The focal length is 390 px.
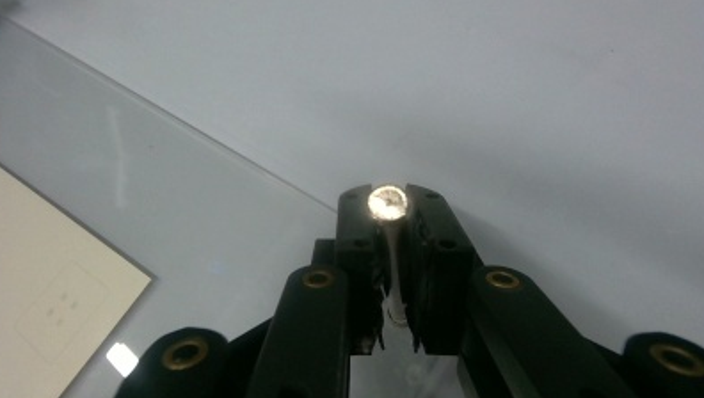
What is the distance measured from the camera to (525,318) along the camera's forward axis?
62 millimetres

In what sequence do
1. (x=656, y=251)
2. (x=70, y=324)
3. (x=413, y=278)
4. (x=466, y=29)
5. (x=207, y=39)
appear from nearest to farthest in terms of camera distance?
(x=413, y=278) → (x=656, y=251) → (x=70, y=324) → (x=466, y=29) → (x=207, y=39)

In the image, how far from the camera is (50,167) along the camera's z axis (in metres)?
0.167

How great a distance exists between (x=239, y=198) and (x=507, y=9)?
135mm

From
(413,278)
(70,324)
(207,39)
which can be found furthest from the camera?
(207,39)

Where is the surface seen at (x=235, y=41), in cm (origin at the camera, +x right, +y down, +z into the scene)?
(-5.6, -7.6, 18.5)

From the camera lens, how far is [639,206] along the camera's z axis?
116mm

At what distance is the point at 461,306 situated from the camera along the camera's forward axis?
0.254ft

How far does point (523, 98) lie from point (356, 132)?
62 millimetres

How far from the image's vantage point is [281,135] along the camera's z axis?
0.152 meters

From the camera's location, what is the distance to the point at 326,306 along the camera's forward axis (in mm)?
66

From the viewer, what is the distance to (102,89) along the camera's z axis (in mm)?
186

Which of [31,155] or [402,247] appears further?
[31,155]

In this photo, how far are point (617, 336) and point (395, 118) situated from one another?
0.319 ft

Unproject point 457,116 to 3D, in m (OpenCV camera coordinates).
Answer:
(0.039, -0.030, 0.142)

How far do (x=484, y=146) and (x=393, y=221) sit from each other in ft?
0.194

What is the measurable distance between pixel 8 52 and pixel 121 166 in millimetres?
133

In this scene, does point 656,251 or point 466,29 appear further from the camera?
point 466,29

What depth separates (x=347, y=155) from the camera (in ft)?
0.468

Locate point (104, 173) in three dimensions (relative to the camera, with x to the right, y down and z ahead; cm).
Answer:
(-10.4, -1.1, 15.9)

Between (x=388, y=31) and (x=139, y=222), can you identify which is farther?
(x=388, y=31)

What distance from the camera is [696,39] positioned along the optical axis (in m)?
0.140

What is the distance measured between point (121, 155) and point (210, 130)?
4.0 cm
